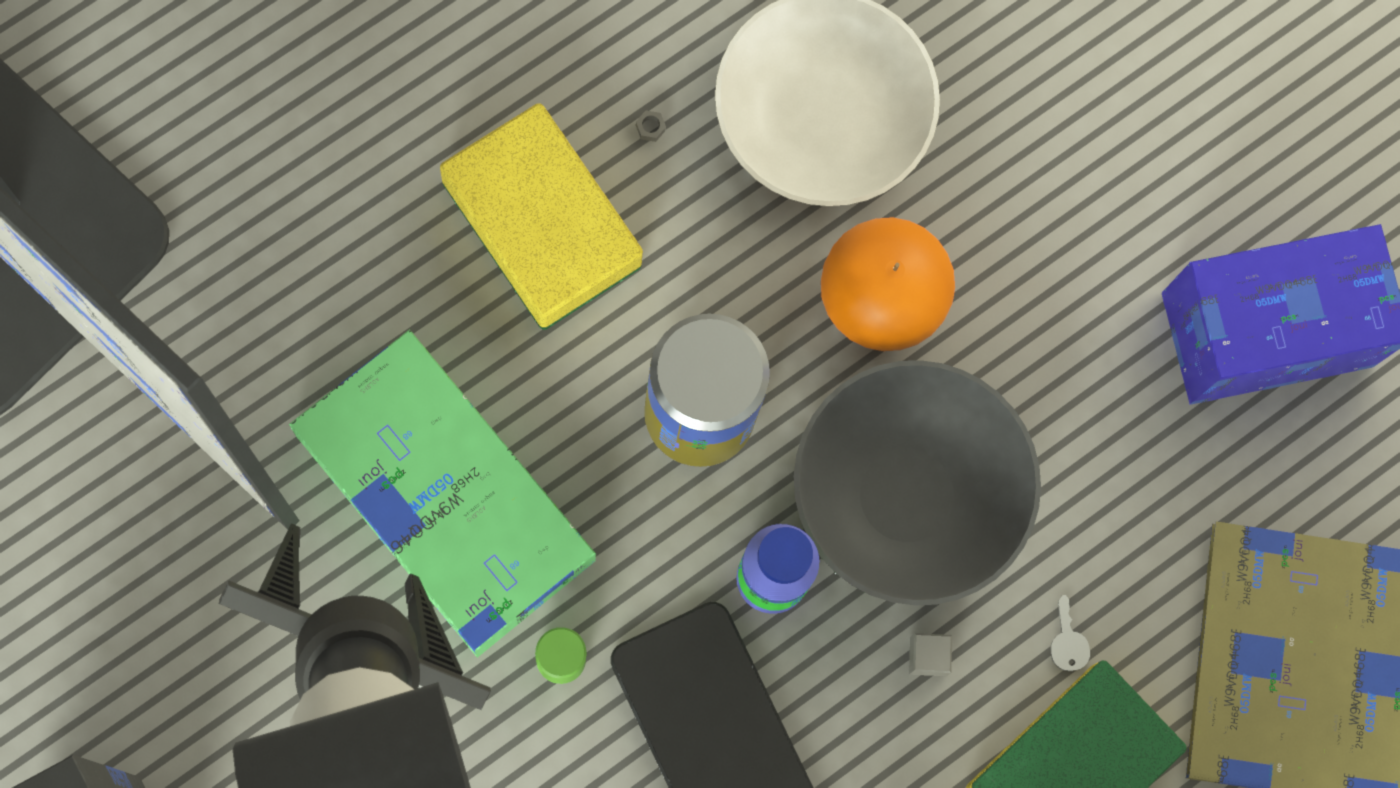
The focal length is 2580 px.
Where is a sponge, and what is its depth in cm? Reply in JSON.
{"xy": [541, 216], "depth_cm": 151.7}
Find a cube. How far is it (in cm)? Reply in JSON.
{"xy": [930, 654], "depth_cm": 149.0}
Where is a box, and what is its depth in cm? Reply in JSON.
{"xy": [1284, 313], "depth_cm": 148.4}
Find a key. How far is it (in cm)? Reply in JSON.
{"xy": [1068, 642], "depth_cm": 151.4}
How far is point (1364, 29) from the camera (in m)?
1.60
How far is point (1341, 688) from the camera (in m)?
1.51
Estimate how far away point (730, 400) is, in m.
1.41
